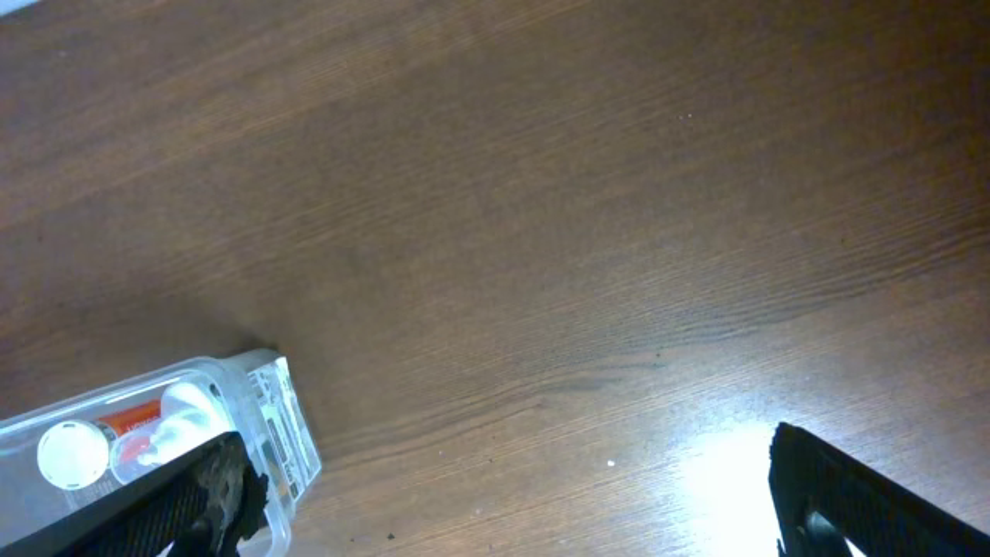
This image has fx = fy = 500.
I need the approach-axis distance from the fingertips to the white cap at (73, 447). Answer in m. That'd be 0.118 meters.
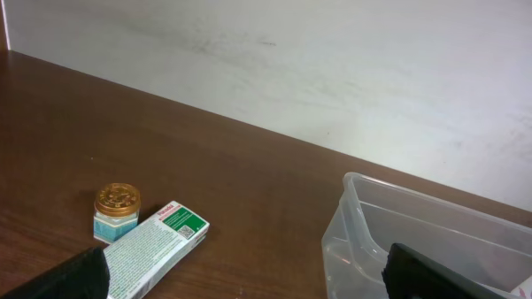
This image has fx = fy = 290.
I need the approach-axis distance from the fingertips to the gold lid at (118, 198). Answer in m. That'd be 0.151 meters.
